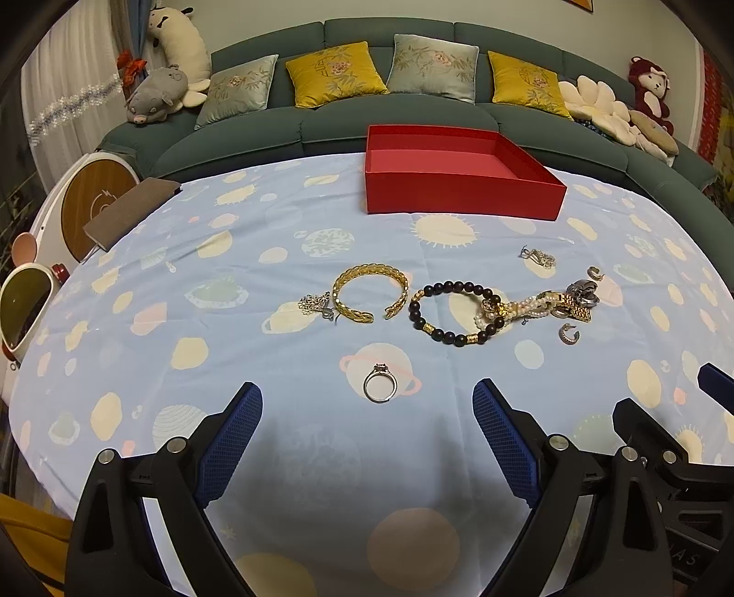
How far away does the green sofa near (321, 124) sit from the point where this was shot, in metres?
It's about 0.824 metres away.
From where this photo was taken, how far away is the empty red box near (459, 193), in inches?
10.8 inches or so.
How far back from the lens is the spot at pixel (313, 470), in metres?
Estimated at 0.136 metres.
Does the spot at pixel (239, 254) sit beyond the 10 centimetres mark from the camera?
yes
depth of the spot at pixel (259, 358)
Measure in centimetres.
It's 18.5 centimetres away.
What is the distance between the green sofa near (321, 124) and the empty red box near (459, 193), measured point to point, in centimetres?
approx 79.3 centimetres
